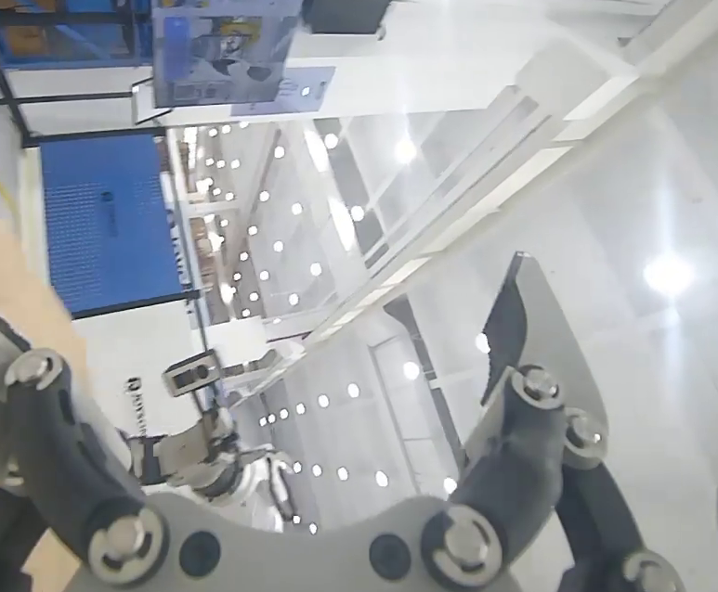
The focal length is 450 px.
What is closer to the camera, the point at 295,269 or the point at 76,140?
the point at 76,140

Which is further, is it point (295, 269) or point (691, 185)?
point (295, 269)

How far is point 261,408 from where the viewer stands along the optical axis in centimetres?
741.0

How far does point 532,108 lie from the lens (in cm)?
478.9

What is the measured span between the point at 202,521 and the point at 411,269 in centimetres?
601.8

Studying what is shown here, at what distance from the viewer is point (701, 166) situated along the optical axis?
14.571ft

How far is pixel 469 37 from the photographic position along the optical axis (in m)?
4.035

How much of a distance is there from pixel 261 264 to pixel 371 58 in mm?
4009

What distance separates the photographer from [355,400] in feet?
23.136

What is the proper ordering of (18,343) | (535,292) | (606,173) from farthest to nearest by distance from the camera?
(606,173)
(535,292)
(18,343)

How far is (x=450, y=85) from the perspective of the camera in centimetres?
430.1

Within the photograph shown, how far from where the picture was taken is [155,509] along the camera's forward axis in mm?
63

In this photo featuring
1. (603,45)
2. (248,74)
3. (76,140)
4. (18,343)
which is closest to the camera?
(18,343)

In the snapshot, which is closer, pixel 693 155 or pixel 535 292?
pixel 535 292

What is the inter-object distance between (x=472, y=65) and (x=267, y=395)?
5.758 metres

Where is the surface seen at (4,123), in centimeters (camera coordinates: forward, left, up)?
(263.5, 246.0, 117.8)

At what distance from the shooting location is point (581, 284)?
5242 mm

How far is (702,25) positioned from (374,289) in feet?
14.088

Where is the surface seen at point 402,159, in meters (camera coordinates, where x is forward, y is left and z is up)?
(5.786, -0.578, 1.788)

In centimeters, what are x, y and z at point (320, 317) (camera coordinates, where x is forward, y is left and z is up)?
(676.4, 57.5, -32.4)

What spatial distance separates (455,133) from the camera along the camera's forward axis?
17.622 feet

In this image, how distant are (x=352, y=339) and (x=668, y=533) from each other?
416.3cm

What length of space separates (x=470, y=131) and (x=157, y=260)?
3894 millimetres
